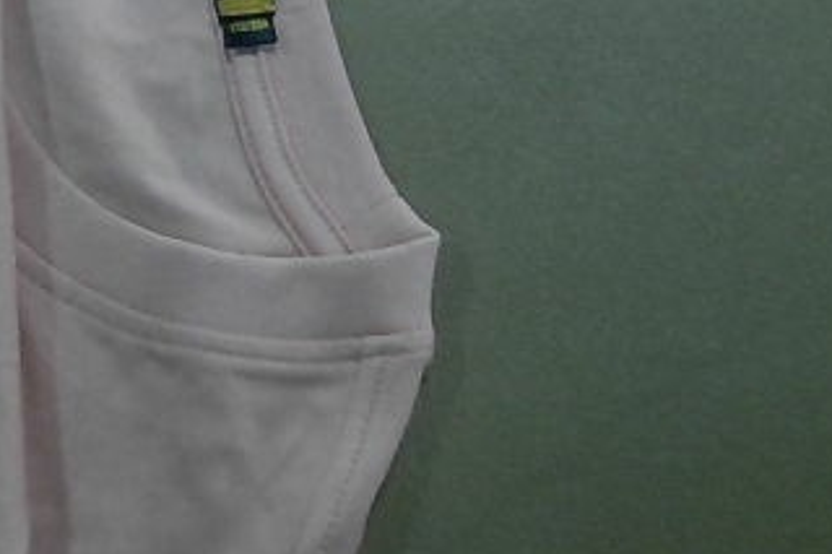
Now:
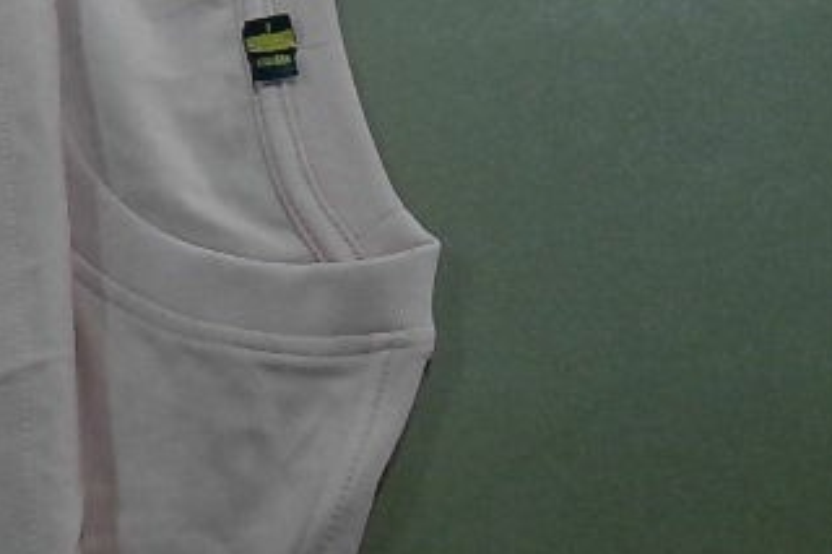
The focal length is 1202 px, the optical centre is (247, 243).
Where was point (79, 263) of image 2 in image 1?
[24, 253]
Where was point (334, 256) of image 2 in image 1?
[318, 248]
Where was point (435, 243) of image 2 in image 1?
[433, 235]
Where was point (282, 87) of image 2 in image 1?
[258, 55]
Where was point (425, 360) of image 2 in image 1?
[423, 367]
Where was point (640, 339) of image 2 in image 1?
[662, 346]
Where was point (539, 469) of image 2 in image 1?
[551, 492]
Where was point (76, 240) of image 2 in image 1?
[21, 226]
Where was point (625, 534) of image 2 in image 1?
out of view
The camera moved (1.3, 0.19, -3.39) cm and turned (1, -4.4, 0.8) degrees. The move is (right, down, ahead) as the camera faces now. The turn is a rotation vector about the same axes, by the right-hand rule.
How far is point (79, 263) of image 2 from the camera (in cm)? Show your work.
Same point in image 1: (24, 253)
Lens distortion: small
Corrected for the turn = (24, 253) rotated by (-1, 4.4, -0.8) degrees = (119, 276)
Disparity in x = 119 - 79 = 40 px
Pixels from centre = 119 - 247 = -128 px
Depth = (focal length × move right - pixels from centre × move ahead) / disparity = (1202 × 1.3 - (-128) × (-3.39)) / 40 = (1562.6 - 433.92) / 40 = 1128.68 / 40 = 28.2 cm
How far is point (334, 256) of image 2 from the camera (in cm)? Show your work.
Same point in image 1: (318, 248)
Lens distortion: small
Corrected for the turn = (318, 248) rotated by (-1, 4.4, -0.8) degrees = (411, 267)
Disparity in x = 411 - 334 = 77 px
Pixels from centre = 411 - 247 = 164 px
Depth = (focal length × move right - pixels from centre × move ahead) / disparity = (1202 × 1.3 - 164 × (-3.39)) / 77 = (1562.6 - (-555.96)) / 77 = 2118.56 / 77 = 27.5 cm
